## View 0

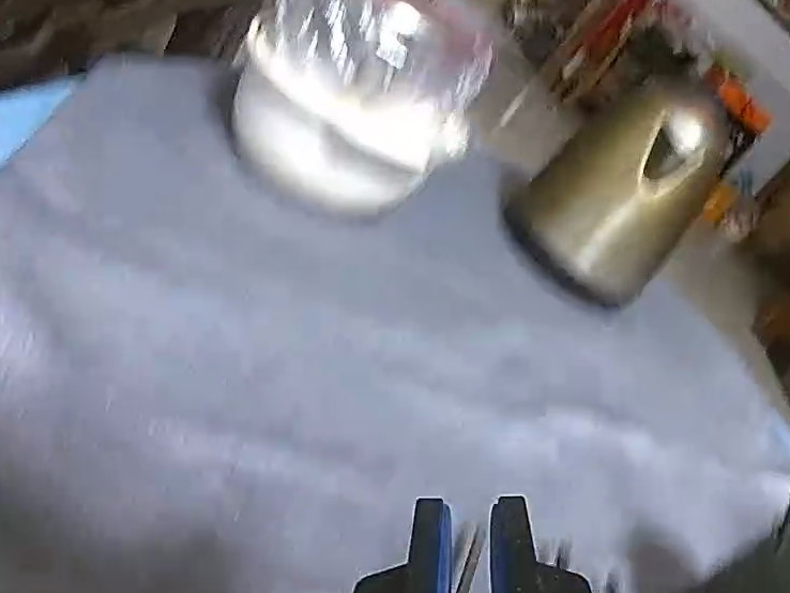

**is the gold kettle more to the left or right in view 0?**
right

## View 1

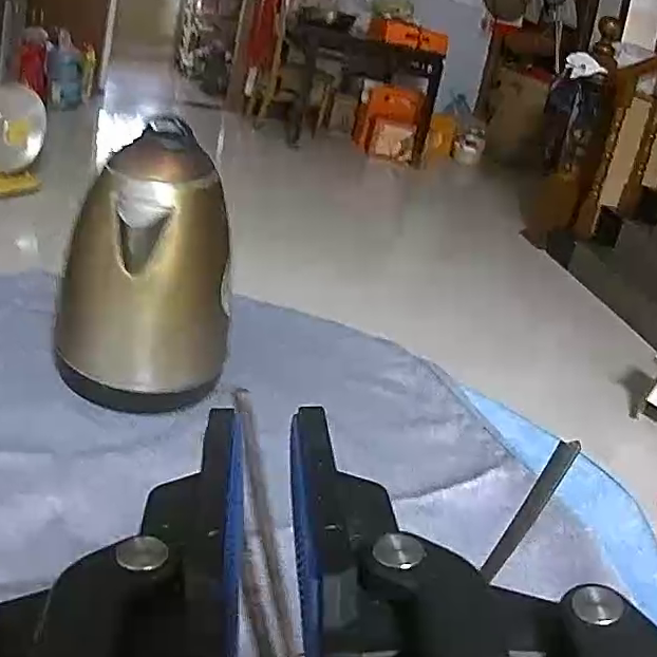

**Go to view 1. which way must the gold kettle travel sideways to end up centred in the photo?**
right

